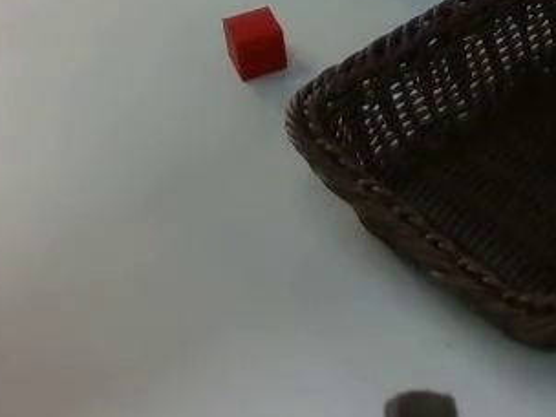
(1) On the image's horizontal axis, does the brown wicker basket at <476, 136> fall left or right of the small red cube at <256, 52>?
Solution: right
(2) Where is the small red cube at <256, 52> vertically in the frame compared to the brown wicker basket at <476, 136>, up or down?
Solution: up
(3) Quick check: is the small red cube at <256, 52> less than 21 mm wide?
Solution: no
